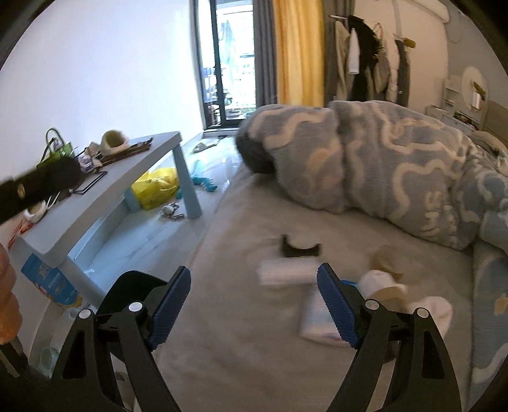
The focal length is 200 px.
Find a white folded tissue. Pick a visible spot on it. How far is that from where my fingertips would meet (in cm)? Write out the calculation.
Where the fingertips would meet: pixel (254, 267), depth: about 12.9 cm
White folded tissue: pixel (285, 272), depth: about 18.5 cm
Ahead = object depth - fingertip depth = 18.5 - 12.9 = 5.6 cm
Right of the fingertips: about 3.1 cm
Down from the fingertips: about 2.1 cm
Total distance = sqrt(ahead^2 + right^2 + down^2) = sqrt(5.6^2 + 3.1^2 + 2.1^2) = 6.7 cm
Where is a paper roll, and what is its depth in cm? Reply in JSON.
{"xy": [381, 281], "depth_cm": 15.9}
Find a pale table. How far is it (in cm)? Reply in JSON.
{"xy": [126, 177], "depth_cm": 48.4}
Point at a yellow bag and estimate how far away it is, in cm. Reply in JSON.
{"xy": [157, 187], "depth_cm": 107.9}
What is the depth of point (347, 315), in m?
0.07
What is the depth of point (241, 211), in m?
0.31
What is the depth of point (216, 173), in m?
1.39
